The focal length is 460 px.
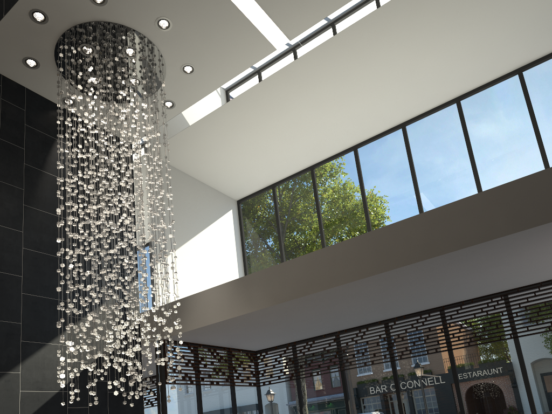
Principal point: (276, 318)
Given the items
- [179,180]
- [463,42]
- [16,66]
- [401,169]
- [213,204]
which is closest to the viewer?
[16,66]

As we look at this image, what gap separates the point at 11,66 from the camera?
563 centimetres

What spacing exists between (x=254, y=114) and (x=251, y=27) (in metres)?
1.52

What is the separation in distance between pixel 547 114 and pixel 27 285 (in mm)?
7109

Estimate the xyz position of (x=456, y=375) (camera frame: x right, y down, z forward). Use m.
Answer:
(2.56, 0.81, 6.57)

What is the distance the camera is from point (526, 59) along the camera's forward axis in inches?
256

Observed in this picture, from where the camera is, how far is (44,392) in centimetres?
525

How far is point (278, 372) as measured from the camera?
8.23 m

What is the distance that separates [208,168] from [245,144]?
3.02ft

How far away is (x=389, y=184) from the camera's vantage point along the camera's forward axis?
299 inches

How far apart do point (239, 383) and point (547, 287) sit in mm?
4930

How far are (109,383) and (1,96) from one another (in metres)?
3.91

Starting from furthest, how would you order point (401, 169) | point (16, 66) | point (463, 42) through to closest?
point (401, 169) → point (463, 42) → point (16, 66)

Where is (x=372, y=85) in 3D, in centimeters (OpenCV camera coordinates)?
(138, -334, 666)

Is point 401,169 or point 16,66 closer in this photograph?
point 16,66

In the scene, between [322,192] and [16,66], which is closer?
[16,66]

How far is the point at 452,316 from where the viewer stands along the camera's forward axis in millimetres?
6715

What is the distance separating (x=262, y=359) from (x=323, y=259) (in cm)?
353

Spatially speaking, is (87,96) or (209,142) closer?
(87,96)

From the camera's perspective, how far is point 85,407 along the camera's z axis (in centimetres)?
563

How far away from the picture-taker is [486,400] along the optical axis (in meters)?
6.33

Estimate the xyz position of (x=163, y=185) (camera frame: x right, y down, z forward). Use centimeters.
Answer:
(-187, -221, 772)

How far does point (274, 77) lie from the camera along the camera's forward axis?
630 cm
